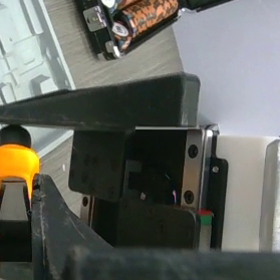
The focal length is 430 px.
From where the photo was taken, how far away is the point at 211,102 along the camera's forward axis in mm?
864

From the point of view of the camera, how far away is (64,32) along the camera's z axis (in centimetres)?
53.4

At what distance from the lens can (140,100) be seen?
0.195m

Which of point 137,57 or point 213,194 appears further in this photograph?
point 137,57

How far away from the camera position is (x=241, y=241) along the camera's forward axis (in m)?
0.187

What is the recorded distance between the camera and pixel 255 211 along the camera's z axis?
0.604 ft

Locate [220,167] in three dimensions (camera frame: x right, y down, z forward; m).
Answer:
(0.032, 0.011, 0.195)

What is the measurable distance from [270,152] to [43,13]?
1.198 feet

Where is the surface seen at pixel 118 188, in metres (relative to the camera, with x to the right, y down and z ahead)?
(-0.012, 0.025, 0.229)

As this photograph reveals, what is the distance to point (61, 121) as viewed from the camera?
20.2 centimetres

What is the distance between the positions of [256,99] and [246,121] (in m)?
0.048

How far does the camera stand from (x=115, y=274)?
1.35 inches

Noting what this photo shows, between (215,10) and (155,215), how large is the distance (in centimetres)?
64.9

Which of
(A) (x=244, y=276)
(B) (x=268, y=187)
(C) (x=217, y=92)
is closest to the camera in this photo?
(A) (x=244, y=276)

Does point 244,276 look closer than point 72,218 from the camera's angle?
Yes

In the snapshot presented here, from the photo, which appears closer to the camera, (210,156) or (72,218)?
(72,218)

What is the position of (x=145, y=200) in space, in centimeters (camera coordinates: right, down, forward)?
(0.2, 3.0, 22.2)

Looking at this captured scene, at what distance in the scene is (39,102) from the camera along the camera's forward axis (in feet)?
0.666

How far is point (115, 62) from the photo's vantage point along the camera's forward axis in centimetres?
62.1

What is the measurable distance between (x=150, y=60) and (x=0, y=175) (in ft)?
1.877

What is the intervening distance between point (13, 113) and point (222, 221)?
10.3 centimetres

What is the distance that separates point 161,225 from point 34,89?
0.307 metres

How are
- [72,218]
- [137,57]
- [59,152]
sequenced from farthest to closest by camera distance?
[137,57], [59,152], [72,218]
